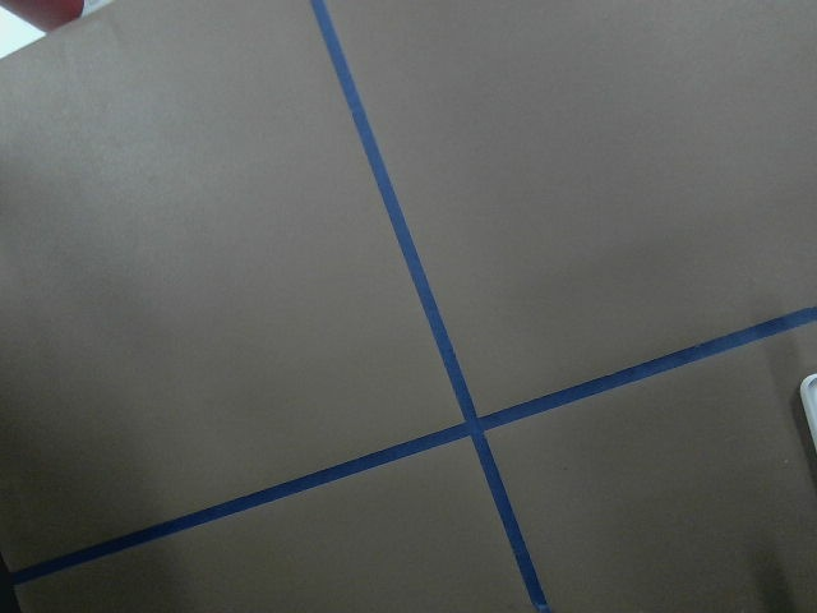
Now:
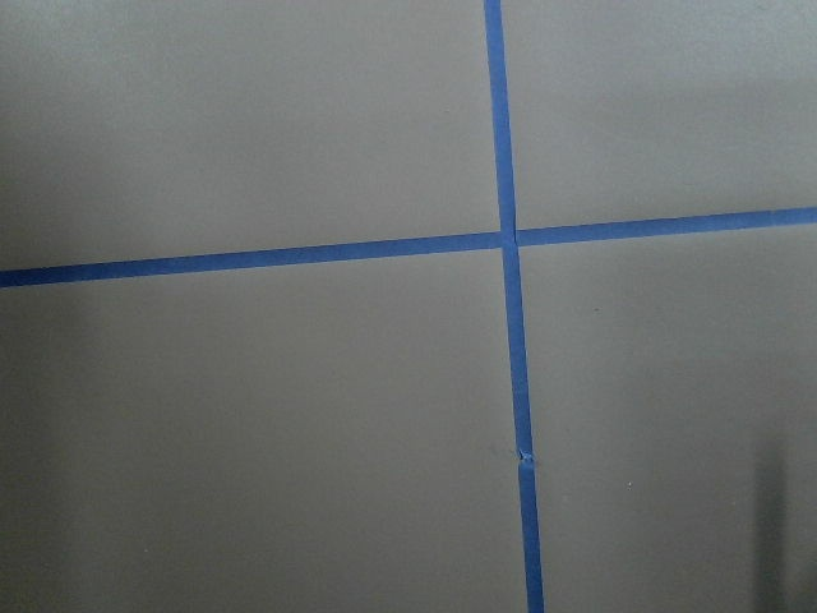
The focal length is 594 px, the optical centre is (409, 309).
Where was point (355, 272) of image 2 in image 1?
[358, 484]
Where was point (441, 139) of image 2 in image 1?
[396, 360]
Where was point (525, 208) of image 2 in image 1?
[480, 398]
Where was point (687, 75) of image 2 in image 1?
[585, 252]
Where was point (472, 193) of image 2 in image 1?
[434, 397]
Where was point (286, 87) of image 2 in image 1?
[266, 352]
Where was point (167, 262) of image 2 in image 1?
[213, 511]
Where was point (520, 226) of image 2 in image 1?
[480, 414]
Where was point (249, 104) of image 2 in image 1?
[242, 372]
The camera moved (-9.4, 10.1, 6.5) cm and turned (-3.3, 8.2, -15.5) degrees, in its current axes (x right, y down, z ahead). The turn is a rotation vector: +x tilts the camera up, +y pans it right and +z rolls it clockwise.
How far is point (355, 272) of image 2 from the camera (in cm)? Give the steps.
In image 1: (358, 484)
Lens distortion: small
With the camera's turn undone = (358, 484) rotated by (3.3, -8.2, 15.5) degrees = (232, 420)
Parallax in y = 420 - 272 = 148 px
Pixels from centre = 420 - 309 = 111 px
Depth = (focal length × move down - pixels from centre × move ahead) / parallax = (594 × 10.1 - 111 × 6.5) / 148 = (5999.4 - 721.5) / 148 = 5277.9 / 148 = 35.7 cm
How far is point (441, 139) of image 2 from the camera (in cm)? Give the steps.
In image 1: (396, 360)
Lens distortion: small
With the camera's turn undone = (396, 360) rotated by (3.3, -8.2, 15.5) degrees = (303, 310)
Parallax in y = 310 - 139 = 171 px
Pixels from centre = 310 - 309 = 1 px
Depth = (focal length × move down - pixels from centre × move ahead) / parallax = (594 × 10.1 - 1 × 6.5) / 171 = (5999.4 - 6.5) / 171 = 5992.9 / 171 = 35.0 cm
